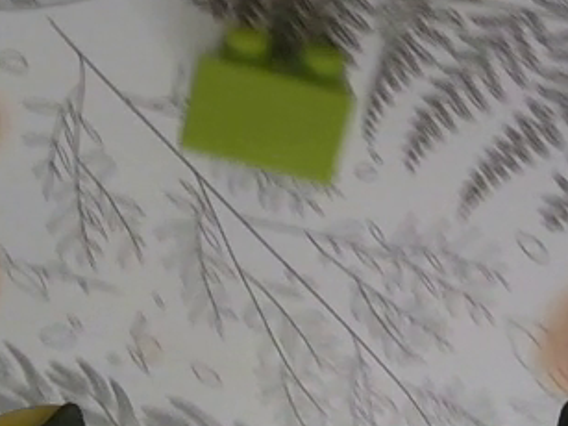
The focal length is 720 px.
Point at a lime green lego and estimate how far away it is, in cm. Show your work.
Location: (267, 112)
Edges: (193, 81), (347, 120)
Apparent span = √((347 − 193)² + (120 − 81)²) = 159 px
Physical span ≈ 3.1 cm
Distance = focal length × physical span / apparent span = 720 × 3.1 / 159 = 14.0 cm
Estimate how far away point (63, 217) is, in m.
0.18
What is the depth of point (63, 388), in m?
0.19
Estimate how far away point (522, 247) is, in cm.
18.1
